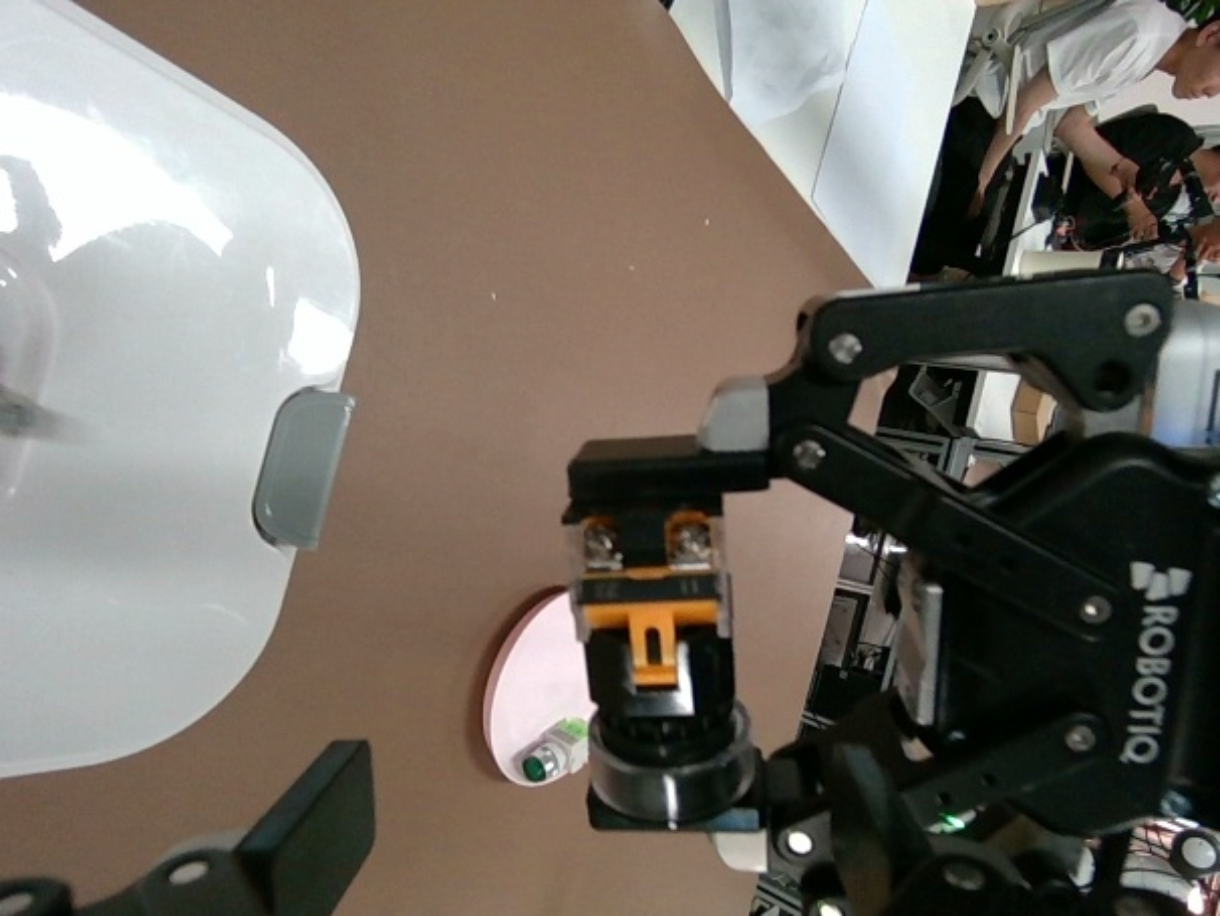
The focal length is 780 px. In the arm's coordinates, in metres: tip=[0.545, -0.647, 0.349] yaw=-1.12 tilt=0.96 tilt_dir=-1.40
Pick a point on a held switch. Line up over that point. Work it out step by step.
Held switch: at (655, 645)
Going straight down, the gripper lands at: (167, 571)
Offset right in the image ≈ 0.020 m
Offset up in the image ≈ 0.024 m, after correcting for the viewing angle (in raw pixels, the point is below the landing spot)
Image right, in the arm's axes = (cos(yaw), sin(yaw)) = (cos(-1.12), sin(-1.12)) = (0.436, -0.900)
Image up, in the arm's axes = (-sin(yaw), cos(yaw)) = (0.900, 0.436)
Move = offset right × image right + offset up × image up = 0.020 × (0.436, -0.900) + 0.024 × (0.900, 0.436) = (0.030, -0.008) m
Goal = tip + move = (0.545, -0.647) + (0.030, -0.008) = (0.575, -0.655) m
Length of the move = √(0.030² + (-0.008)²) = 0.031 m
Lined up before moving (within 0.02 m)? 0.031 ≥ 0.02, so no
